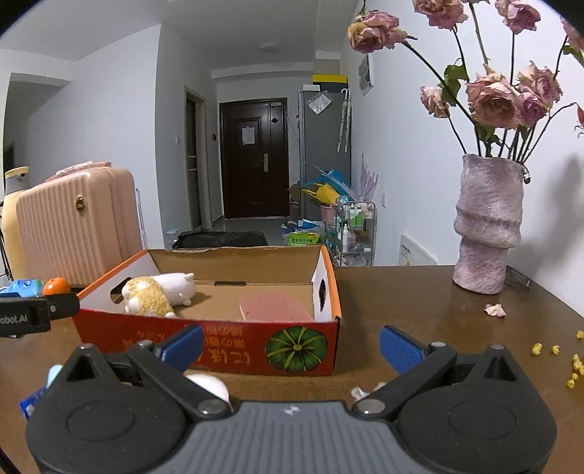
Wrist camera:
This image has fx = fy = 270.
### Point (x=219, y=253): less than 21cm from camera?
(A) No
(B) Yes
A

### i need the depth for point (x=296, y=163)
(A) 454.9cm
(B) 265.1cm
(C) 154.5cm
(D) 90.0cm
A

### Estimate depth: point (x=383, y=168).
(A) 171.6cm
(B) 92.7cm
A

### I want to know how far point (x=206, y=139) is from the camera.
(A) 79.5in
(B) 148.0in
B

